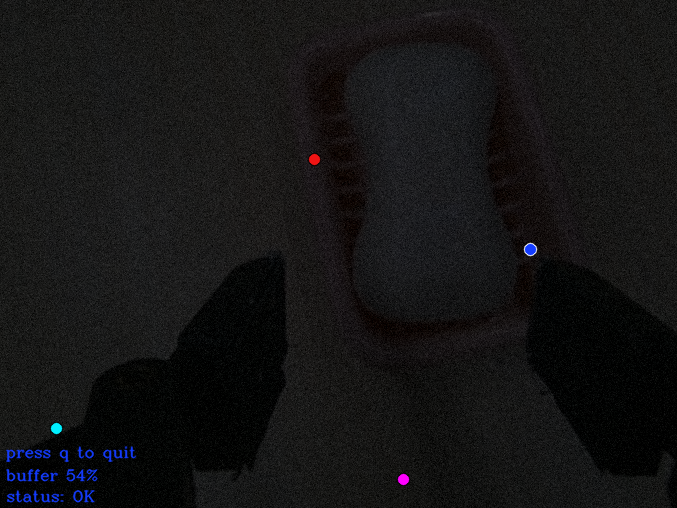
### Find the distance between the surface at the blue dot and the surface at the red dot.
~84 mm

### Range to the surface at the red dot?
~158 mm

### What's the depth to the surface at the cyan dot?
~176 mm

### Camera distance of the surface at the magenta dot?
~165 mm

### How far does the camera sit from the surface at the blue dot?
~164 mm

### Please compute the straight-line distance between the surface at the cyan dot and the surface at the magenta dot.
~130 mm

